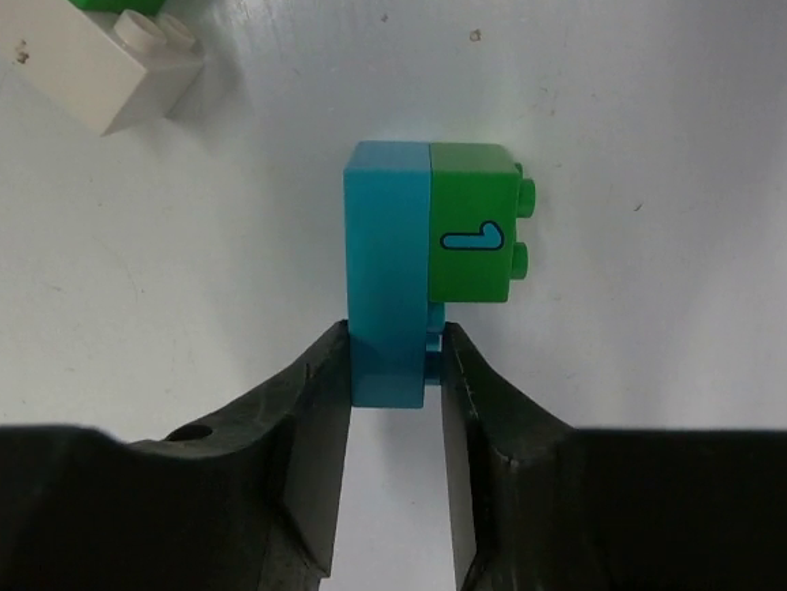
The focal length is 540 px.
The depth of the teal rectangular plastic brick at pixel (x=387, y=176) is 11.3 centimeters.
The true length of the green lego at pixel (x=481, y=192), not its pixel size, is 3.9 centimeters.
The width across the green lego at pixel (x=481, y=192) works out to 1.9 centimeters.
